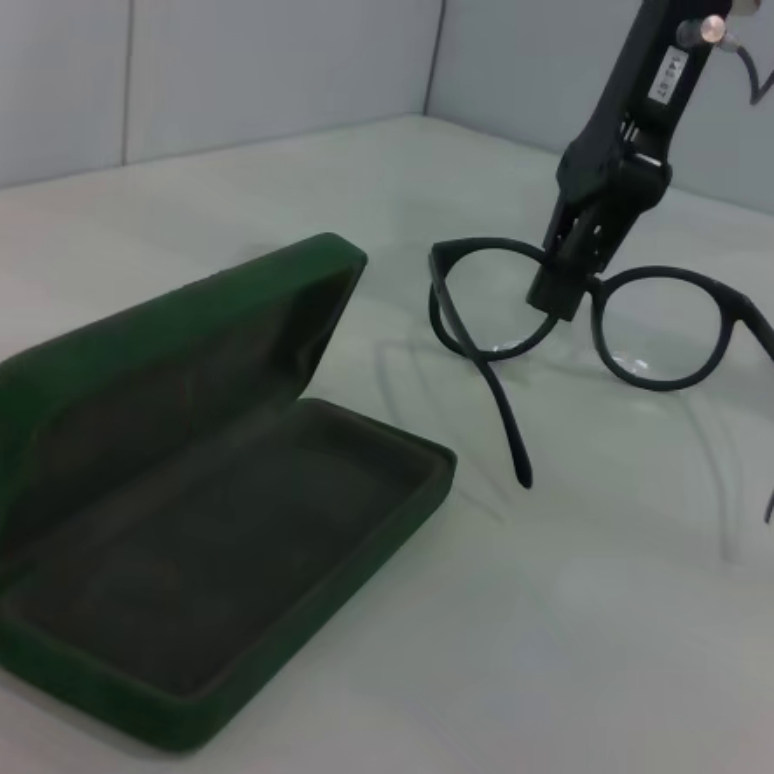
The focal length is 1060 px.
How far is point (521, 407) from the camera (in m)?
0.449
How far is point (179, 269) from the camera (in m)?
0.518
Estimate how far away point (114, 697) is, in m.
0.250
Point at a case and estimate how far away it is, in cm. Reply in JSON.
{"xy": [196, 507], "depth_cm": 31.8}
